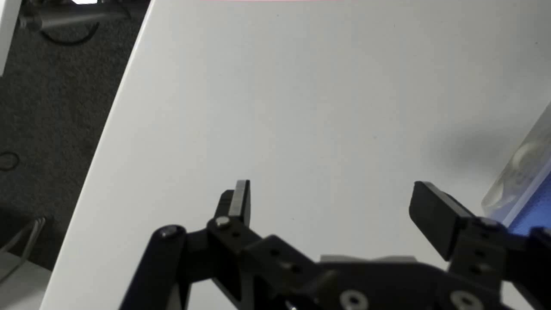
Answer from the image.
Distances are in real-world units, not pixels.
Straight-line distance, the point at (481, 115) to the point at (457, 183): 6.9cm.
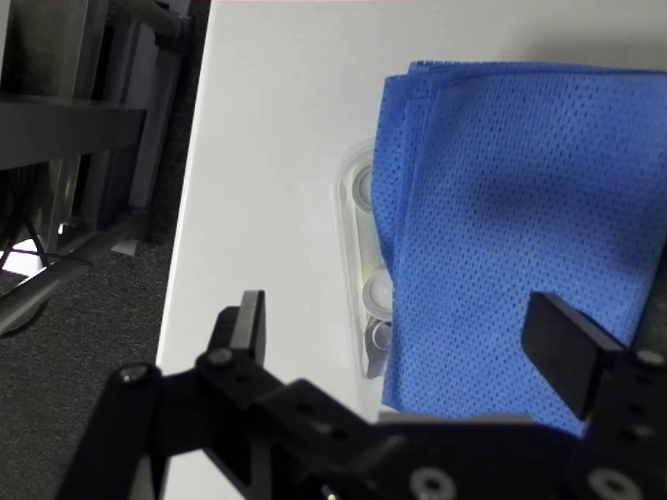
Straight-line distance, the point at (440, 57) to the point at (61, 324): 118.3cm.
